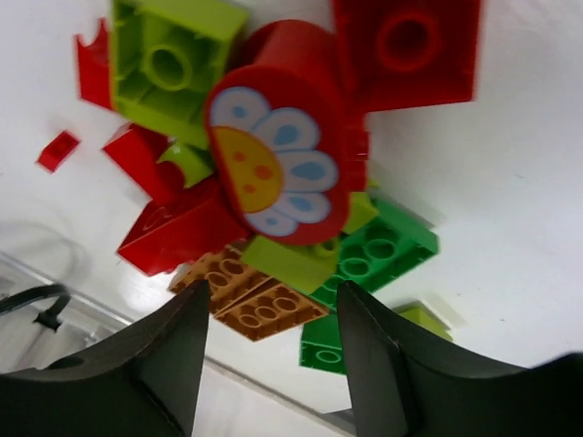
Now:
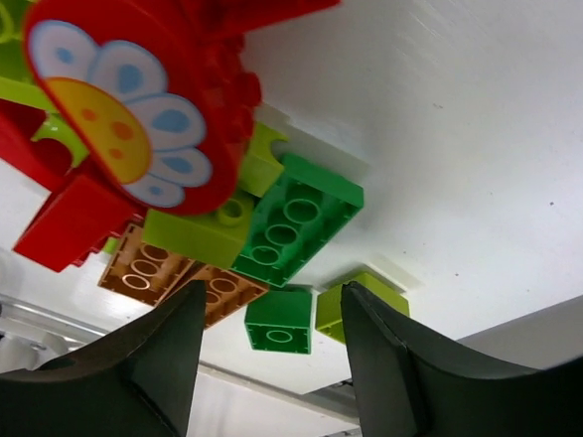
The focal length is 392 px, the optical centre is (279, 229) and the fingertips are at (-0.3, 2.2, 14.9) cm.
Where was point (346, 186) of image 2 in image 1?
[424, 232]
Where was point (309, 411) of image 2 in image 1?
[328, 431]
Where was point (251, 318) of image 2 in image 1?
[306, 337]
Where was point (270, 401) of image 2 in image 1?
[289, 416]
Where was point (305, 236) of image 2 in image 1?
[374, 271]
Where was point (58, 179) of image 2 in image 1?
[170, 196]
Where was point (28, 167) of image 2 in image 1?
[149, 184]
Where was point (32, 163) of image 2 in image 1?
[153, 181]
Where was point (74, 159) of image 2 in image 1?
[187, 181]
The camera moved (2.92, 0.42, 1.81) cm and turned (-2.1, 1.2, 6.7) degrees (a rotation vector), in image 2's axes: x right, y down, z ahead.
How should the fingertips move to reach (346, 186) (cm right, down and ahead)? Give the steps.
Same point in image 1: (424, 232)
Lens distortion: small
Corrected for the turn = (424, 232) rotated by (2.1, -1.2, -6.7) degrees = (413, 201)
Parallax in x = 413 − 346 = 67 px
Pixels from centre = 413 − 279 = 134 px
Depth = (focal length × move right − pixels from centre × move ahead) / parallax = (392 × 2.92 − 134 × 1.81) / 67 = (1144.64 − 242.54) / 67 = 902.1 / 67 = 13.5 cm
Right of the camera = (x − centre x) × depth / focal length = (346 − 279) × 13.5 / 392 = 2.3 cm
Down from the camera = (y − centre y) × depth / focal length = (186 − 229) × 13.5 / 392 = -1.5 cm
From the fingertips = (right, down, depth) − fingertips = (2.3, -1.5, 13.5) − (-0.3, 2.2, 14.9) = (2.6, -3.7, -1.4) cm
Between the fingers? no
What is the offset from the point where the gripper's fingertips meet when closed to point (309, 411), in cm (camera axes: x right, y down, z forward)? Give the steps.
Same point in image 1: (328, 431)
Lens distortion: small
Corrected for the turn = (328, 431) rotated by (2.1, -1.2, -6.7) degrees = (341, 406)
Parallax in x = 341 − 309 = 32 px
Pixels from centre = 341 − 279 = 62 px
Depth = (focal length × move right − pixels from centre × move ahead) / parallax = (392 × 2.92 − 62 × 1.81) / 32 = (1144.64 − 112.22) / 32 = 1032.42 / 32 = 32.3 cm
Right of the camera ≈ 2.5 cm
Down from the camera ≈ 15.1 cm
From the fingertips = (right, down, depth) − fingertips = (2.5, 15.1, 32.3) − (-0.3, 2.2, 14.9) = (2.8, 12.9, 17.4) cm
Between the fingers? no
